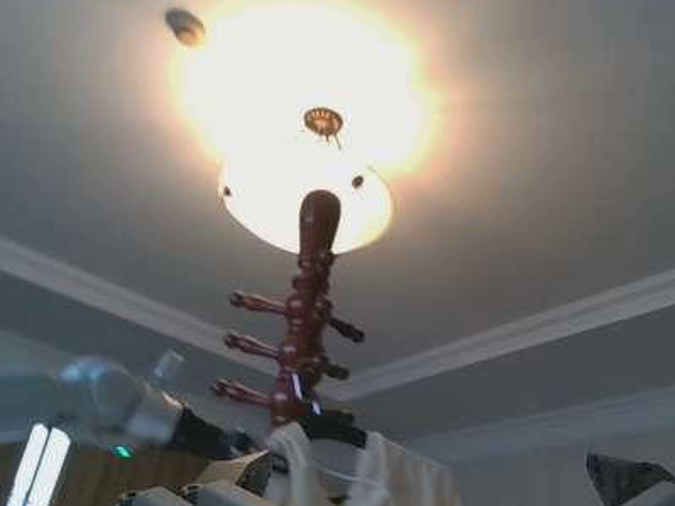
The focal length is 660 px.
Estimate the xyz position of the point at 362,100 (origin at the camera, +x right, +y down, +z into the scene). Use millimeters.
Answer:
(93, -516, 2322)

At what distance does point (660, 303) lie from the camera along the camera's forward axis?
292.0 cm

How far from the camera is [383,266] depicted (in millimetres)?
3236

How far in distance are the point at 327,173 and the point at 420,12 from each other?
0.54 metres

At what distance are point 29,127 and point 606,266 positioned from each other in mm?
2493

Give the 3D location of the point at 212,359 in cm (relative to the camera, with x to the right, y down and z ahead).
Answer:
(-78.3, 68.2, 423.4)

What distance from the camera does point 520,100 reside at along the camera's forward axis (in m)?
2.21

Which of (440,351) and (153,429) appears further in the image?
(440,351)

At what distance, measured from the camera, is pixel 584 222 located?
2703 millimetres

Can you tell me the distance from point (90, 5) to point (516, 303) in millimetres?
2297

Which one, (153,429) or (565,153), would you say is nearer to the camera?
(153,429)

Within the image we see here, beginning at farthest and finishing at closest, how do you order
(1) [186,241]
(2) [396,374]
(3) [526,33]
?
(2) [396,374], (1) [186,241], (3) [526,33]

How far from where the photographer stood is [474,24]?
198.7 centimetres

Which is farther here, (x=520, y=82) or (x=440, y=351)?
(x=440, y=351)

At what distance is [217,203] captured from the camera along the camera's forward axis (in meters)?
2.98

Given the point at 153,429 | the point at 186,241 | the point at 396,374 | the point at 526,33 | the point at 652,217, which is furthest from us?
the point at 396,374

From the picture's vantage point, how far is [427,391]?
13.854 ft

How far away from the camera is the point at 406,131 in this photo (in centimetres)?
241.8

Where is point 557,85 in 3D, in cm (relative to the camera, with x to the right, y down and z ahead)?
(70.9, -53.7, 212.3)

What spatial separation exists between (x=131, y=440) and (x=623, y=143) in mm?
2013

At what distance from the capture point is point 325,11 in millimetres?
2038

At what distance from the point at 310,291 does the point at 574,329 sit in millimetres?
2390

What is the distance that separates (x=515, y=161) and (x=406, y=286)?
3.575 feet
